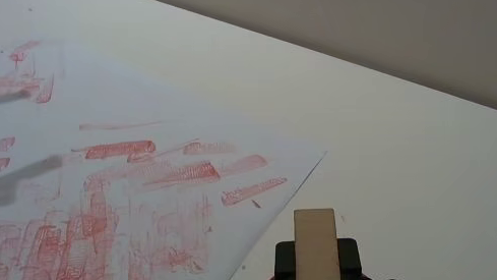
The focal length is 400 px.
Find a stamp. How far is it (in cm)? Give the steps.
Location: (316, 256)
Endpoints: (295, 273), (341, 270)
Apparent size = √((341 − 295)² + (273 − 270)²) = 46 px
True size ≈ 1.7 cm
Depth = focal length × true size / apparent size = 400 × 1.7 / 46 = 14.8 cm
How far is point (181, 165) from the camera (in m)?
0.247
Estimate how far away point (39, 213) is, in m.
0.212
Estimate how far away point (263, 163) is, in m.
0.255
